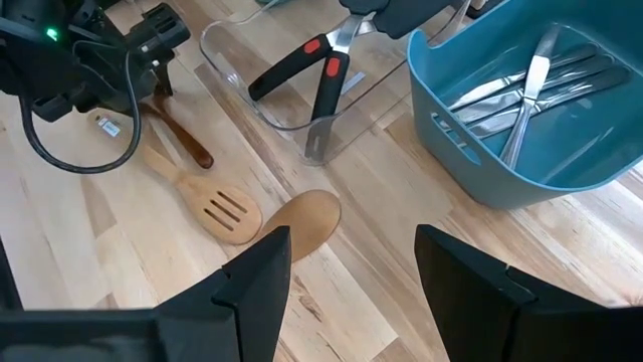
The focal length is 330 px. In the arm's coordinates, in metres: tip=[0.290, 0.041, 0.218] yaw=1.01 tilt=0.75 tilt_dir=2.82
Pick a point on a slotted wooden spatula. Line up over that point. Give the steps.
Slotted wooden spatula: at (222, 213)
Going straight down, the gripper lands at: (388, 282)
Offset right in the picture ≈ -0.178 m
Offset up in the picture ≈ 0.073 m
Picture right, in the arm's axes = (cos(yaw), sin(yaw)) = (cos(1.01), sin(1.01)) = (0.532, 0.847)
Picture up, in the arm's axes = (-sin(yaw), cos(yaw)) = (-0.847, 0.532)
Move = offset right × picture right + offset up × picture up = -0.178 × (0.532, 0.847) + 0.073 × (-0.847, 0.532) = (-0.157, -0.112) m
Target = tip + move = (0.290, 0.041) + (-0.157, -0.112) = (0.133, -0.071) m
Distance to move = √((-0.157)² + (-0.112)²) = 0.193 m
Lined up before the move (within 0.02 m)? 0.193 ≥ 0.02, so no
